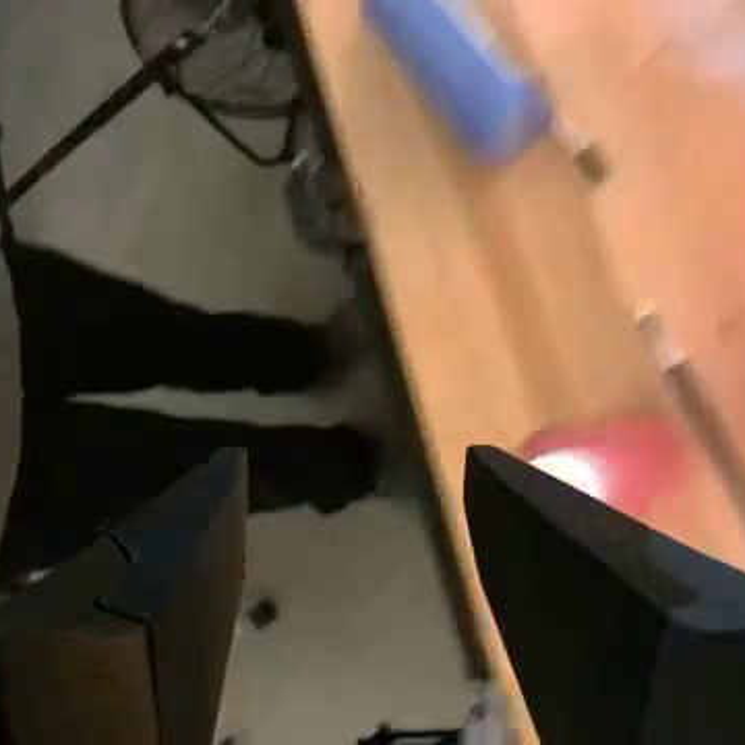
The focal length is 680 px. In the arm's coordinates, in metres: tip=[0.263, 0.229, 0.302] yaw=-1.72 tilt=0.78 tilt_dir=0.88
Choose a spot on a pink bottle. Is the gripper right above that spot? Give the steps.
Pink bottle: pixel (588, 466)
Going straight down, the gripper lands at: (715, 409)
Gap right in the image ≈ -0.019 m
Gap up in the image ≈ -0.016 m
Image right, in the arm's axes = (cos(yaw), sin(yaw)) = (cos(-1.72), sin(-1.72)) = (-0.149, -0.989)
Image up, in the arm's axes = (-sin(yaw), cos(yaw)) = (0.989, -0.149)
Move = gap right × image right + gap up × image up = -0.019 × (-0.149, -0.989) + (-0.016) × (0.989, -0.149) = (-0.013, 0.021) m
Target = tip + move = (0.263, 0.229) + (-0.013, 0.021) = (0.250, 0.250) m
Length of the move = √((-0.013)² + 0.021²) = 0.025 m
Lined up (within 0.02 m)? 0.025 ≥ 0.02, so no
